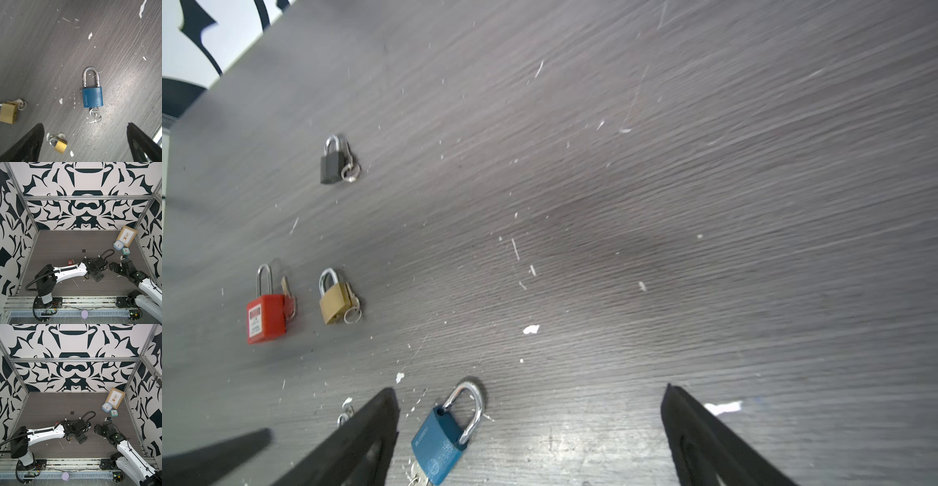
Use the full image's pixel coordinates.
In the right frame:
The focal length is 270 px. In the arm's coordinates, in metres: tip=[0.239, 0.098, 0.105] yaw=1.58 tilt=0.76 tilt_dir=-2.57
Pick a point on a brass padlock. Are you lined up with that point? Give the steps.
Brass padlock: at (336, 300)
Where the gripper would land if it went straight down: (595, 349)
Offset right in the picture ≈ -0.256 m
Offset up in the picture ≈ 0.028 m
Picture right, in the arm's axes = (cos(yaw), sin(yaw)) = (cos(1.58), sin(1.58)) = (-0.009, 1.000)
Picture up, in the arm's axes = (-sin(yaw), cos(yaw)) = (-1.000, -0.009)
Move = offset right × picture right + offset up × picture up = -0.256 × (-0.009, 1.000) + 0.028 × (-1.000, -0.009) = (-0.026, -0.256) m
Target = tip + move = (0.239, 0.098) + (-0.026, -0.256) = (0.213, -0.158) m
Distance to move = √((-0.026)² + (-0.256)²) = 0.257 m
Lined up (within 0.02 m)? 0.257 ≥ 0.02, so no
